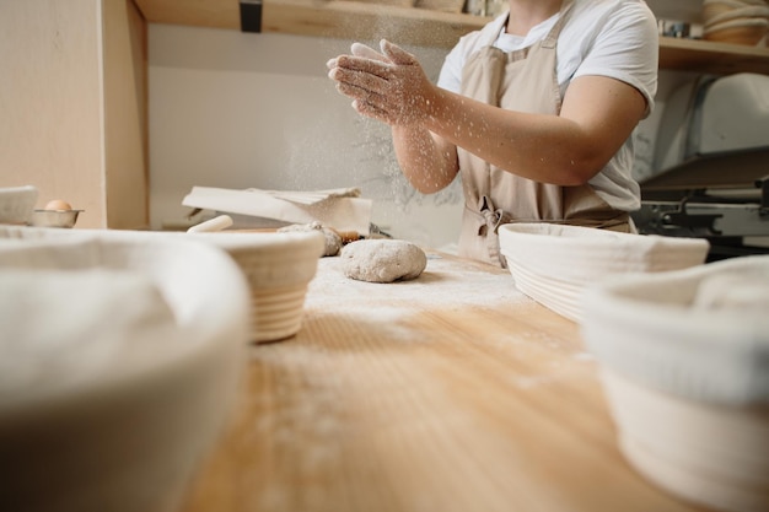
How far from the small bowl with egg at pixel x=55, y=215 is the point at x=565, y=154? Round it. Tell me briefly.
Straight line: 42 in.
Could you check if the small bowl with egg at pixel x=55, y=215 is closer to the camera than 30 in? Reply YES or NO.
NO.
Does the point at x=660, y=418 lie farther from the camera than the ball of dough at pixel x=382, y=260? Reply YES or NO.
NO.
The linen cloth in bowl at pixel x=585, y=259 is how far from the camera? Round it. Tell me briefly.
About 27 in from the camera.
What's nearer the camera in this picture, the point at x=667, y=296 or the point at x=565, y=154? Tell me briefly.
It looks like the point at x=667, y=296 is nearer.
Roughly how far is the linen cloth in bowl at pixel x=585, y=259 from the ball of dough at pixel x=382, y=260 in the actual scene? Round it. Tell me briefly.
It's about 15 in.
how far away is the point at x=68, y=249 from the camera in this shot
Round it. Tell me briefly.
Estimated at 22 in.
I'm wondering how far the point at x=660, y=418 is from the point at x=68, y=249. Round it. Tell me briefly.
They're about 21 in apart.
